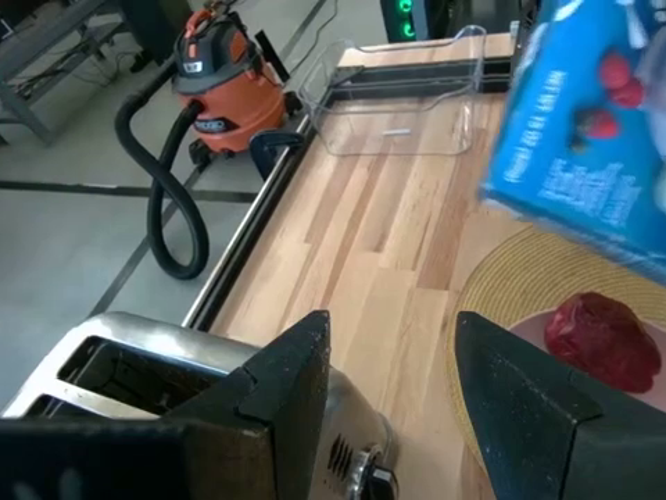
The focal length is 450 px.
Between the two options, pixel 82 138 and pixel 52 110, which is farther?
pixel 52 110

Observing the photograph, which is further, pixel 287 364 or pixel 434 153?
pixel 434 153

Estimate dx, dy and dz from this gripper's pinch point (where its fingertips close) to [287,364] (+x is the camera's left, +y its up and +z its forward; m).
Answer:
(0.024, 0.001, -0.032)

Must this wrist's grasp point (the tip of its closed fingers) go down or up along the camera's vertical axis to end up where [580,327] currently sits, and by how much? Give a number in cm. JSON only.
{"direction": "down", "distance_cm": 4.2}

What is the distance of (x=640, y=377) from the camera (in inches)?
13.18

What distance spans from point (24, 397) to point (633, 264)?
418 mm

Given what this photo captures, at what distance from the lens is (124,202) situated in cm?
259.2

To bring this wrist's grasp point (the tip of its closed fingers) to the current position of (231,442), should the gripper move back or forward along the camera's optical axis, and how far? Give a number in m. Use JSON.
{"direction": "back", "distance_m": 0.065}

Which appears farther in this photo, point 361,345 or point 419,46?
point 419,46

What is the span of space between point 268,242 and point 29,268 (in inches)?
92.19

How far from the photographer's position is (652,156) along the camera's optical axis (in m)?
0.252

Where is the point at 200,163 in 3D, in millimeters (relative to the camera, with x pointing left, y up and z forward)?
(738, 485, 2559)

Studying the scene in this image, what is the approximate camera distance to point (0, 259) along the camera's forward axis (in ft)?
8.458

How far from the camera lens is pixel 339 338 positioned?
1.657ft

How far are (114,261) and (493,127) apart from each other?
208.6 centimetres

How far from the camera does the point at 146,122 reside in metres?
2.961

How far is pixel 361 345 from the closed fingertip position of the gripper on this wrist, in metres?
0.392

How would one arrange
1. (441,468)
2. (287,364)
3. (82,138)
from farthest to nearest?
(82,138)
(441,468)
(287,364)

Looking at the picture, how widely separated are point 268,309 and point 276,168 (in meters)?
0.264

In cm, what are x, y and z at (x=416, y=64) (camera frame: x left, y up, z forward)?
(-15.3, 33.6, 80.9)

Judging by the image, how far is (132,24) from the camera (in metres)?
3.450

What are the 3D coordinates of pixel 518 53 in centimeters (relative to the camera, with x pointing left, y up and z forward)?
(-31.2, 33.1, 73.7)

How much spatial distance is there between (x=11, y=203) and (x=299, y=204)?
120.19 inches

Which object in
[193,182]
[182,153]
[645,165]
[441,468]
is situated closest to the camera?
[645,165]

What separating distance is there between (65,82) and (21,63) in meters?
1.140

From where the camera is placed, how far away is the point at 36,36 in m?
3.078

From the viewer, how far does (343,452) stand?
291mm
